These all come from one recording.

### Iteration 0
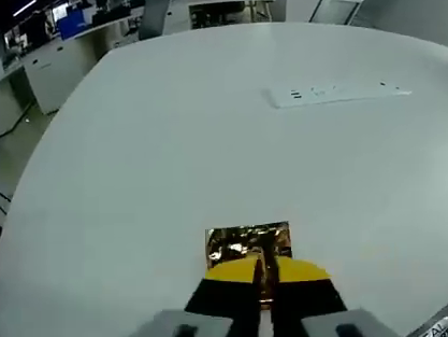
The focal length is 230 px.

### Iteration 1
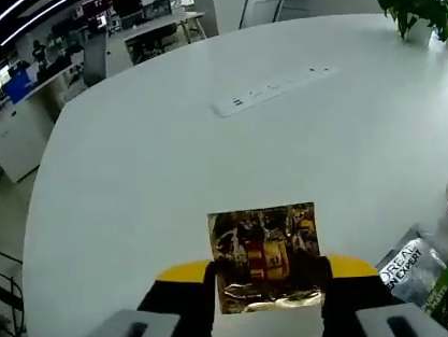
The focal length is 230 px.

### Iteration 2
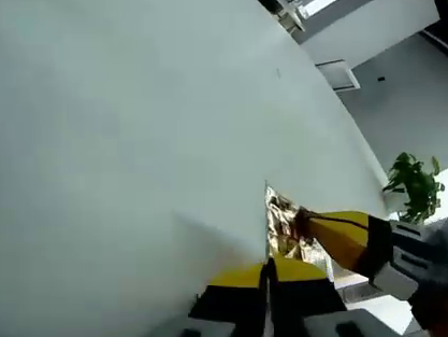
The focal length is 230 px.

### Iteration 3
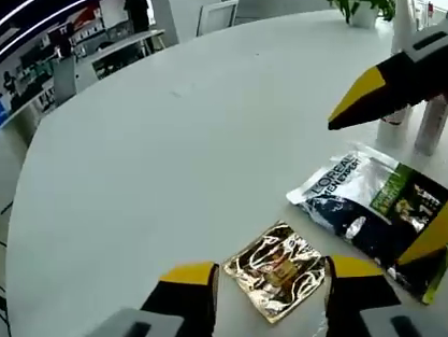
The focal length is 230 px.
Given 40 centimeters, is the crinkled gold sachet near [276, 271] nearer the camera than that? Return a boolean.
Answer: True
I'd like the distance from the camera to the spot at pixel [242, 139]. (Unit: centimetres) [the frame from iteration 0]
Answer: Roughly 26.9 centimeters.
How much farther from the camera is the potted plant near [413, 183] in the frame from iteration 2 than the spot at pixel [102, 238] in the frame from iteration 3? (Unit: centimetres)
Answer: 52.3 centimeters.
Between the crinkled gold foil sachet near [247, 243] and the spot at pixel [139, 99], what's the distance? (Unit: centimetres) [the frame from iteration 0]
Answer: Roughly 33.3 centimeters.
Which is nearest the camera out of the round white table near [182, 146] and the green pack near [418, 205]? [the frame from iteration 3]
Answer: The green pack.
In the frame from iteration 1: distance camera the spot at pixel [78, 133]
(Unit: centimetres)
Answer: Roughly 48.9 centimeters.
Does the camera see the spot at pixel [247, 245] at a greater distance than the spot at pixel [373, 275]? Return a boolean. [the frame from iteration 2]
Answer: True
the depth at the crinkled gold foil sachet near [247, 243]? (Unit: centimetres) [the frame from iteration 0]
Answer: Roughly 14.4 centimeters.
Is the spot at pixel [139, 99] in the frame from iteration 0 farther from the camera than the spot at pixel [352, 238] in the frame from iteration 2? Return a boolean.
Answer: True
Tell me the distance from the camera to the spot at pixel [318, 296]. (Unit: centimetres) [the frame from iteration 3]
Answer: Roughly 13.2 centimeters.
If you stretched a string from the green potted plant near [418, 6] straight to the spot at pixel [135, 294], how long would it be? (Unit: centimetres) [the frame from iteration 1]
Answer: Roughly 104.8 centimeters.
